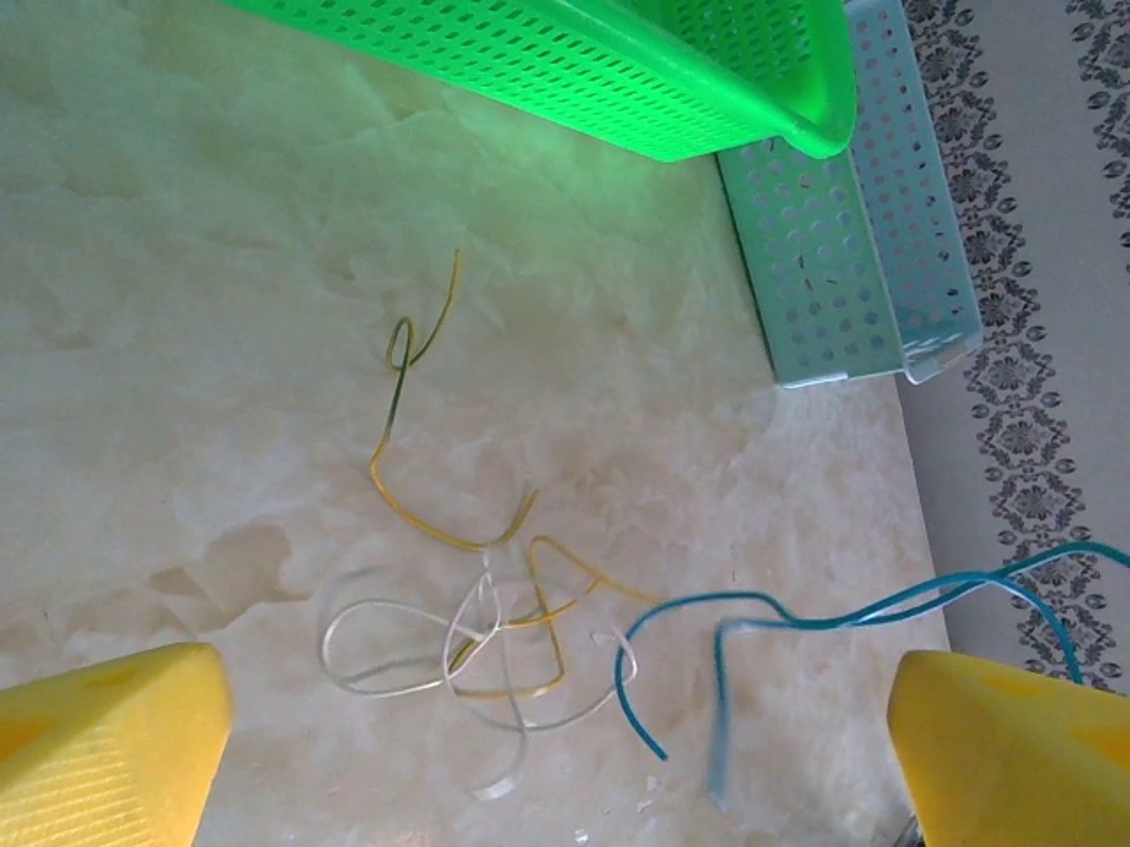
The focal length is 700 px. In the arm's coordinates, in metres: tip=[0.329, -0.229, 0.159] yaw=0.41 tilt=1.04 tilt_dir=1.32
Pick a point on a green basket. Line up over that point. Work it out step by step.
Green basket: pixel (673, 80)
Going straight down, the gripper lands at: (183, 656)
Gap right in the image ≈ 0.102 m
Gap up in the image ≈ 0.199 m
Image right, in the arm's axes = (cos(yaw), sin(yaw)) = (cos(0.41), sin(0.41)) = (0.917, 0.399)
Image up, in the arm's axes = (-sin(yaw), cos(yaw)) = (-0.399, 0.917)
Move = gap right · image right + gap up · image up = 0.102 · (0.917, 0.399) + 0.199 · (-0.399, 0.917) = (0.014, 0.223) m
Target = tip + move = (0.329, -0.229) + (0.014, 0.223) = (0.343, -0.006) m
Length of the move = √(0.014² + 0.223²) = 0.223 m
Lined up before moving (within 0.02 m)? 0.223 ≥ 0.02, so no
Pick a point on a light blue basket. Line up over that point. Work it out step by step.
Light blue basket: pixel (850, 237)
Going straight down, the gripper lands at: (183, 656)
Gap right in the image ≈ 0.298 m
Gap up in the image ≈ 0.229 m
Image right, in the arm's axes = (cos(yaw), sin(yaw)) = (cos(0.41), sin(0.41)) = (0.917, 0.399)
Image up, in the arm's axes = (-sin(yaw), cos(yaw)) = (-0.399, 0.917)
Move = gap right · image right + gap up · image up = 0.298 · (0.917, 0.399) + 0.229 · (-0.399, 0.917) = (0.182, 0.329) m
Target = tip + move = (0.329, -0.229) + (0.182, 0.329) = (0.511, 0.100) m
Length of the move = √(0.182² + 0.329²) = 0.376 m
Lined up before moving (within 0.02 m)? 0.376 ≥ 0.02, so no
